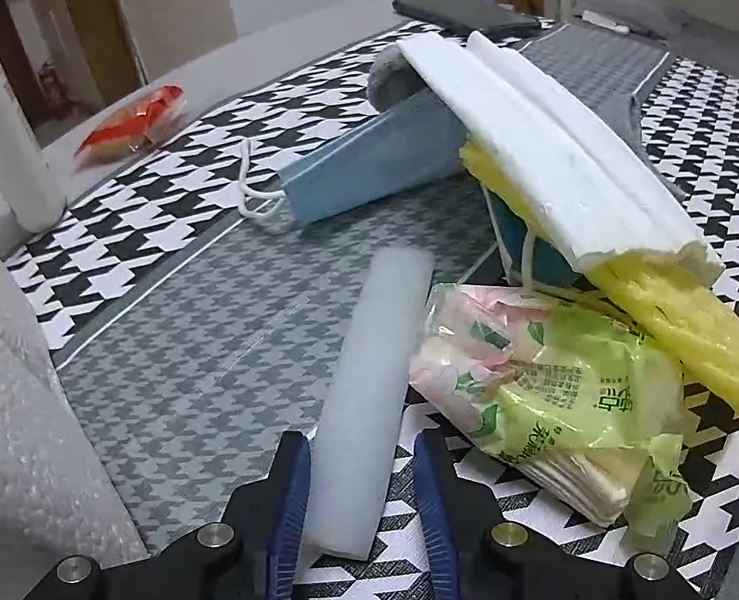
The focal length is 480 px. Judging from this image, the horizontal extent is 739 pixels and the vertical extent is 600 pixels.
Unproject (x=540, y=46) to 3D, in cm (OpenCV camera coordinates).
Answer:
(14.3, -21.3, 34.1)

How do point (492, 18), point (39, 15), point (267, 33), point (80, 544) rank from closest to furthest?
point (80, 544), point (492, 18), point (267, 33), point (39, 15)

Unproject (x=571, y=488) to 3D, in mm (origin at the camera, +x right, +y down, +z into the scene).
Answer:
(50, 46, 104)

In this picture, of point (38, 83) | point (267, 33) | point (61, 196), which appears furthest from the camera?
point (38, 83)

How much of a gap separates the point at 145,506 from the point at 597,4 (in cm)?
170.8

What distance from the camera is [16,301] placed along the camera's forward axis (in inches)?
6.38

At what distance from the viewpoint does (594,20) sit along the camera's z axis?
1.17 m

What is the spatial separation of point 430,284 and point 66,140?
0.36m

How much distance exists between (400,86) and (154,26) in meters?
1.76

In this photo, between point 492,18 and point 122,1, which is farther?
point 122,1

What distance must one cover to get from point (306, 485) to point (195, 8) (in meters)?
1.54

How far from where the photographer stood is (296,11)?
125.7 centimetres

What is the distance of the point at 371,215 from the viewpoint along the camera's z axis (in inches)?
8.03

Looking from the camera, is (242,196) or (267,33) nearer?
(242,196)

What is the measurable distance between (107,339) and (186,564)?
13.6 centimetres

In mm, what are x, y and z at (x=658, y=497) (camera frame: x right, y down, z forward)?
(73, 48, 95)

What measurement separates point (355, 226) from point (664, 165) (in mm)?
169

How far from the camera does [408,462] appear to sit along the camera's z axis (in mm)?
128

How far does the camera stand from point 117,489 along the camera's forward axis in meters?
0.13

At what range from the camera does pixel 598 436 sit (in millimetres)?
99

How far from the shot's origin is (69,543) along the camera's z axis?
0.238 ft

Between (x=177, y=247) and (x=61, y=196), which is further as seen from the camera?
(x=61, y=196)

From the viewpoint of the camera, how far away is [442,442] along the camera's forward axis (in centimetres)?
11.2
